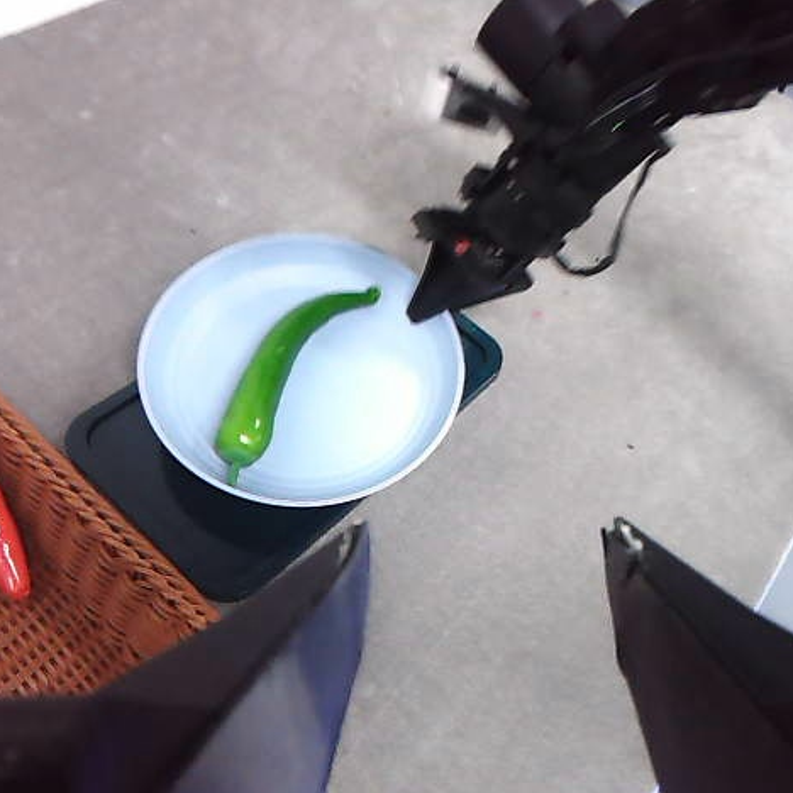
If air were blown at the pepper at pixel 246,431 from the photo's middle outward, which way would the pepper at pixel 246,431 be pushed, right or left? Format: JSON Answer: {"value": "left"}
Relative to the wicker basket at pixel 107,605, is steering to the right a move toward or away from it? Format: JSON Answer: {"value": "away from"}
